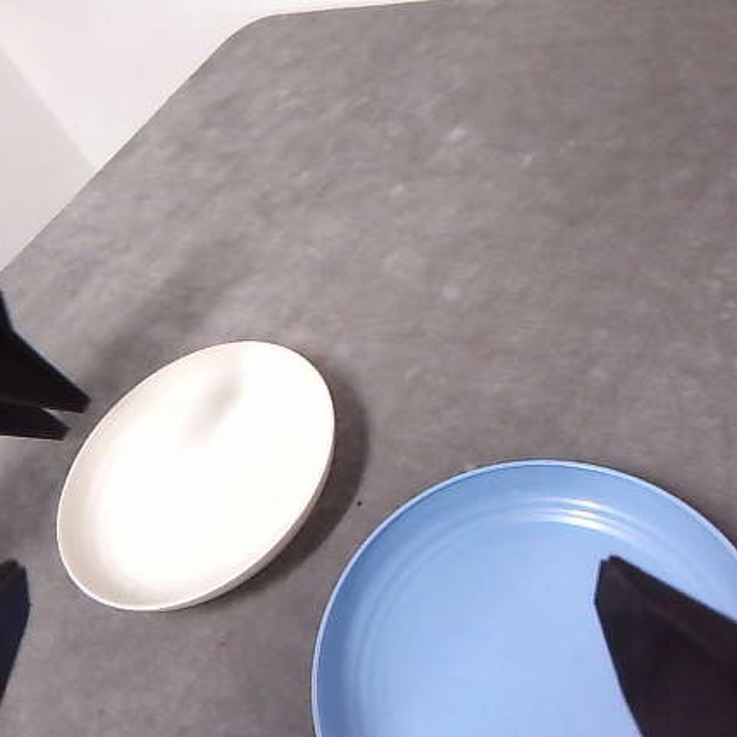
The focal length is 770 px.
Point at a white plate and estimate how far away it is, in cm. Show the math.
Pixel: (197, 477)
Opposite edges: (85, 589), (310, 364)
Size in the image = √((310 − 85)² + (589 − 364)²) = 318 px
True size ≈ 19.4 cm
Distance = focal length × true size ÷ size in the image = 770 × 19.4 ÷ 318 = 47.0 cm
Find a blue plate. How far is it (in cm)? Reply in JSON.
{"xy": [467, 693], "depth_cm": 35.6}
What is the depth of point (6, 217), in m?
1.457
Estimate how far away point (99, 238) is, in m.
0.771
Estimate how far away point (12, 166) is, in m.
1.437
